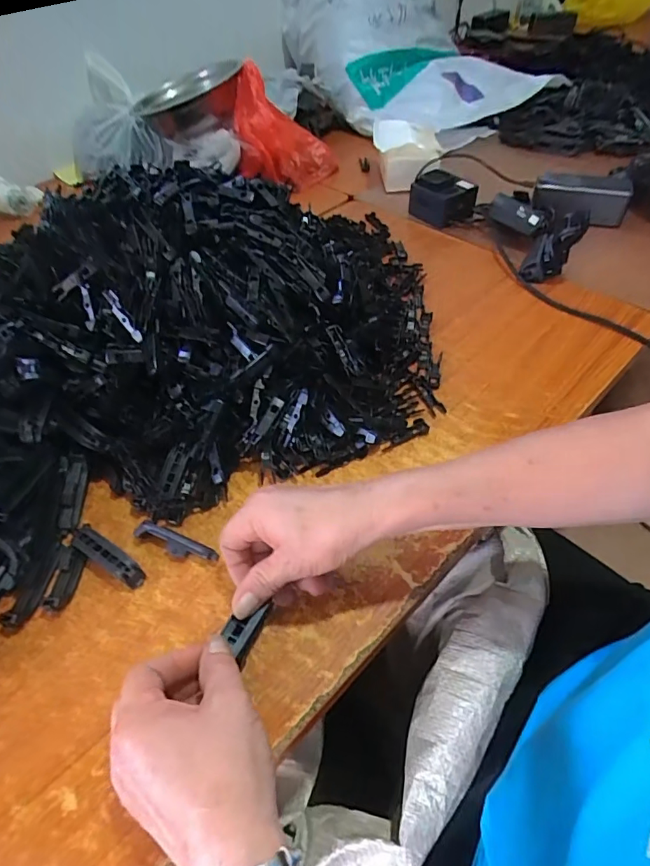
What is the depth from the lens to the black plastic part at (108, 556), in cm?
38.9
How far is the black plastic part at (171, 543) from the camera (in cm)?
39.3
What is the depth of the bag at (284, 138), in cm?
78.2
